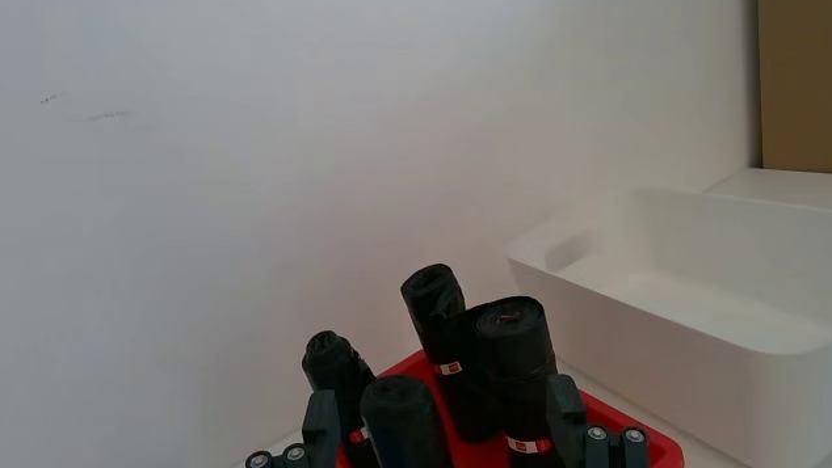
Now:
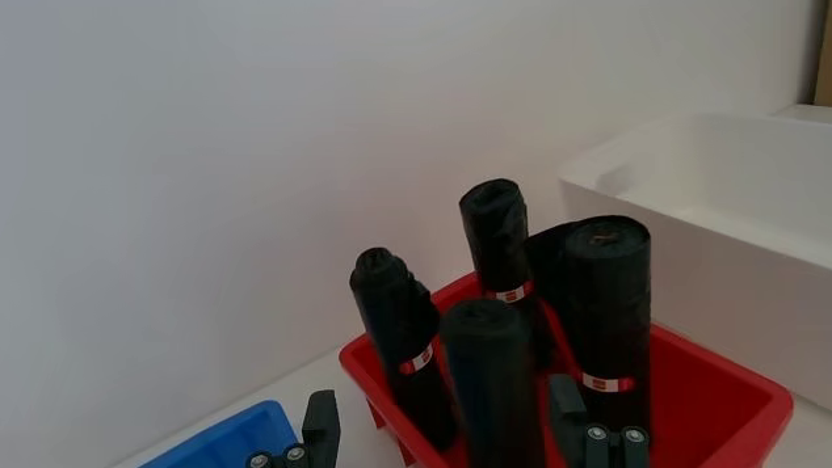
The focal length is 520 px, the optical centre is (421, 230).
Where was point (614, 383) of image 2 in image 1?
[533, 445]
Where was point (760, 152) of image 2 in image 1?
[688, 222]
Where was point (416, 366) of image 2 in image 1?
[364, 435]
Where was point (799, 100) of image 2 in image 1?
[749, 163]
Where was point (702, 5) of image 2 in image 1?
[639, 90]
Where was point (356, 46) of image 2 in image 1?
[317, 152]
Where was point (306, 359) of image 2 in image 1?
[284, 432]
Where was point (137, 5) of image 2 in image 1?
[128, 135]
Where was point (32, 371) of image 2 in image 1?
[30, 453]
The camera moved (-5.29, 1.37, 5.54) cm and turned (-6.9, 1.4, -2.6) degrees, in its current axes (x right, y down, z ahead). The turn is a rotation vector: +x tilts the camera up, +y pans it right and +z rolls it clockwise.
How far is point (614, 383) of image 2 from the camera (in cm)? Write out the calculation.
Match in image 1: (533, 445)
Lens distortion: small
Corrected for the turn = (533, 445) rotated by (6.9, -1.4, 2.6) degrees = (507, 378)
Disparity in x = 507 - 614 = -107 px
Pixels from centre = 507 - 421 = 86 px
Depth = (focal length · move right - pixels from centre · move ahead) / disparity = (520 · (-5.29) - 86 · 5.54) / (-107) = (-2750.8 - 476.44) / (-107) = -3227.24 / (-107) = 30.2 cm
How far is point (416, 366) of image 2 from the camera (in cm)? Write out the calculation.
Match in image 1: (364, 435)
Lens distortion: small
Corrected for the turn = (364, 435) rotated by (6.9, -1.4, 2.6) degrees = (346, 363)
Disparity in x = 346 - 416 = -70 px
Pixels from centre = 346 - 421 = -75 px
Depth = (focal length · move right - pixels from centre · move ahead) / disparity = (520 · (-5.29) - (-75) · 5.54) / (-70) = (-2750.8 - (-415.5)) / (-70) = -2335.3 / (-70) = 33.4 cm
